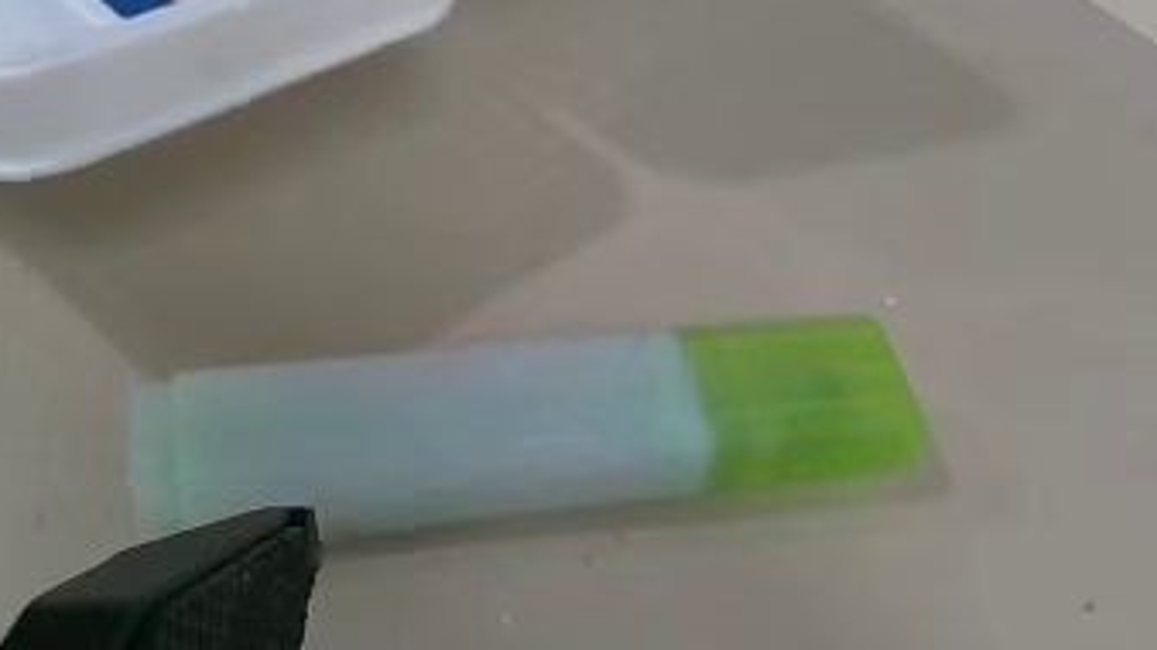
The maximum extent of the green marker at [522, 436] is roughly 10.8 cm.
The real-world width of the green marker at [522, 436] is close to 2.5 cm.
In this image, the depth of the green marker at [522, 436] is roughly 18.0 cm.
